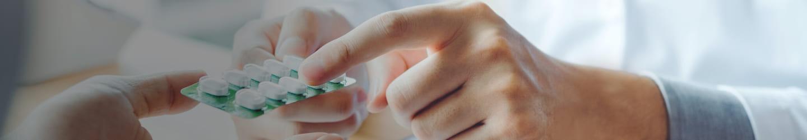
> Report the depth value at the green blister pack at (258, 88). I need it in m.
0.391 m
